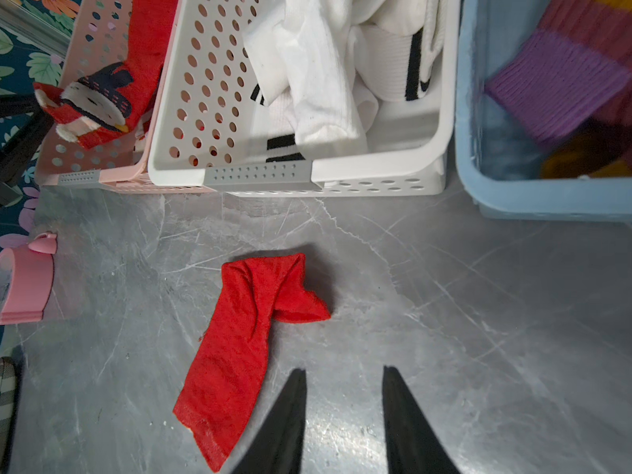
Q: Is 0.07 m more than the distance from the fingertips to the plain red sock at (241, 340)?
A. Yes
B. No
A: B
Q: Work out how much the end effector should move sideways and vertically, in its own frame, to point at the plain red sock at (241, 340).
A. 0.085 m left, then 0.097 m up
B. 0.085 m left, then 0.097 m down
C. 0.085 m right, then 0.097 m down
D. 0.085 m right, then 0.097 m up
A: B
